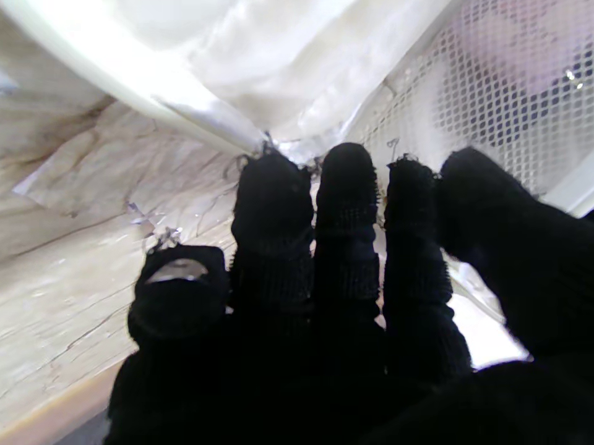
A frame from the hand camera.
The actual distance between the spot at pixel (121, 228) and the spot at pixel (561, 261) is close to 6.6 inches.
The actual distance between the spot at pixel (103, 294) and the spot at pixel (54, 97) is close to 6.2 inches.
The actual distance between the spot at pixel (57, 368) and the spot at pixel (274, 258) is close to 11.0 inches.
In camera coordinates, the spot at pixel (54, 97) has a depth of 3.5 inches.
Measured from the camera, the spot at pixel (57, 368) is 10.8 inches away.
